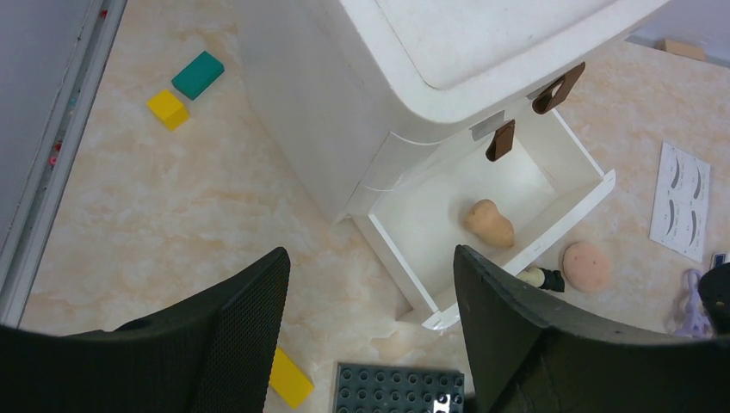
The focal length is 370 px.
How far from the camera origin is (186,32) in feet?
1.335

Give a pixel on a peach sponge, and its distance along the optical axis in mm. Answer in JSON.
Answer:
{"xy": [490, 223], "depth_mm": 379}

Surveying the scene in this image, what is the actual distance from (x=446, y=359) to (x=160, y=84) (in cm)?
41.1

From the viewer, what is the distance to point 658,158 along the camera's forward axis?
510 millimetres

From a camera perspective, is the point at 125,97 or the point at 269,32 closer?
the point at 269,32

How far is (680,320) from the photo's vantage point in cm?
45.2

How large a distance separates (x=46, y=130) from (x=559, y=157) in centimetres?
55.8

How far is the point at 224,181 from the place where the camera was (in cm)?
37.5

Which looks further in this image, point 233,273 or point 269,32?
point 233,273

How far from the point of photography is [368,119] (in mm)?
184

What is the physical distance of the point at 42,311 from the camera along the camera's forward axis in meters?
0.315

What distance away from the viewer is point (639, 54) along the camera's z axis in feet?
1.821

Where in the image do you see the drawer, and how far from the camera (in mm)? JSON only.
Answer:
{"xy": [405, 224], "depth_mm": 397}

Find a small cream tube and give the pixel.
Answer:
[538,278]

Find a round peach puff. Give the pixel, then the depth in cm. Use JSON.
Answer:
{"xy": [586, 265], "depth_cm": 43.0}

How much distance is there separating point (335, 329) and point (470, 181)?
0.720 feet

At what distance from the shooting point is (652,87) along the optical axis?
0.544 m

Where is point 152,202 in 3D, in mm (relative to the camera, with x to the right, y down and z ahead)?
(-210, -4, 356)

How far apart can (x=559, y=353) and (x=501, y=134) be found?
0.257m

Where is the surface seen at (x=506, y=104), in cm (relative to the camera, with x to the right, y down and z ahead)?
(6.4, -4.9, 17.7)
